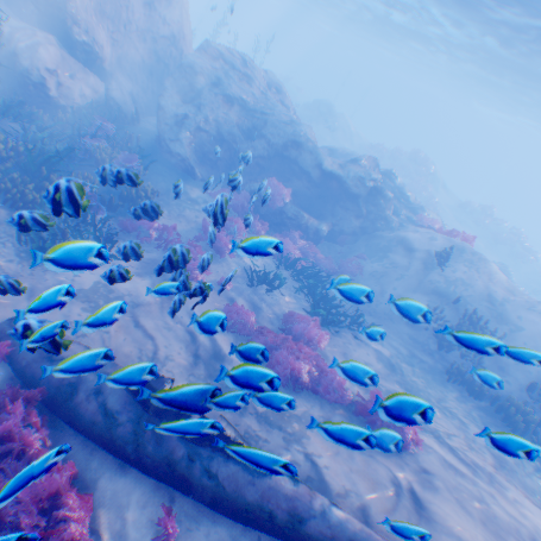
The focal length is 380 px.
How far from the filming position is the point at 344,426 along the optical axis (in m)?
3.61

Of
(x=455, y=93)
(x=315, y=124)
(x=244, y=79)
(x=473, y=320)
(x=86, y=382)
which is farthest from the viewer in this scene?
(x=455, y=93)

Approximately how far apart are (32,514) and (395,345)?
457 inches

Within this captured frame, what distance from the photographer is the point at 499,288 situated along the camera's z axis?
50.3 ft

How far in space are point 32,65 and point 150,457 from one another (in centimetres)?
1415

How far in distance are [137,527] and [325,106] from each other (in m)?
36.7

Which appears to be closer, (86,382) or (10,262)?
(86,382)

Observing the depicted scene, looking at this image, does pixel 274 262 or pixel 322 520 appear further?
pixel 274 262

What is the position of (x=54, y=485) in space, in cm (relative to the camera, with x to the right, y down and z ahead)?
(-295, 293, 501)

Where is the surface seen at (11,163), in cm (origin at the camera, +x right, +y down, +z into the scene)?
(-729, -300, 1030)

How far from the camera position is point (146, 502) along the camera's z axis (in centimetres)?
568

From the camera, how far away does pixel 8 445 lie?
209 inches

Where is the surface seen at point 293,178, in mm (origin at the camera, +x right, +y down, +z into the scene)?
(981, -4169, 17430)

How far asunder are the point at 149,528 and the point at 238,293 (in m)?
7.38

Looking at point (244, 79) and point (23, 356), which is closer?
point (23, 356)

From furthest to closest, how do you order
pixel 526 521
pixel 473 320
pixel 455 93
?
pixel 455 93, pixel 473 320, pixel 526 521

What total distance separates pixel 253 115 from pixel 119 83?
6.08 meters

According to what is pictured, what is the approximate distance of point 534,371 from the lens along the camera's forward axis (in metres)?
12.9

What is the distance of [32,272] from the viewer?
8957mm

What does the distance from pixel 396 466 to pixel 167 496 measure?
442 centimetres

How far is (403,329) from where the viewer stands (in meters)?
14.4

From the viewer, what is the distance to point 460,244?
1646cm

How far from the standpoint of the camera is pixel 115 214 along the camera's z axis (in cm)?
1228
